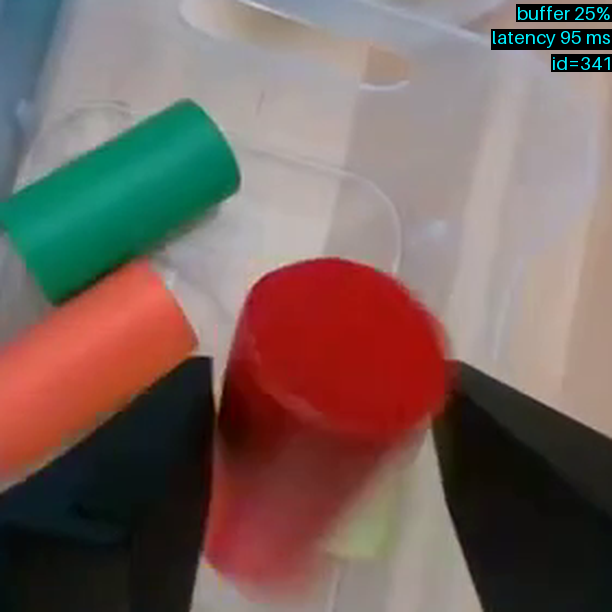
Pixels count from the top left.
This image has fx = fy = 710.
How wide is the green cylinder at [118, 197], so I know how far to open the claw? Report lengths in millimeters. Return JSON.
{"result_mm": 30}
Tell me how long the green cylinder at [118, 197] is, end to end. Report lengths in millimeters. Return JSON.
{"result_mm": 60}
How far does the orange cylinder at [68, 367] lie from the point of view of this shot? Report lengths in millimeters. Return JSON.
{"result_mm": 174}
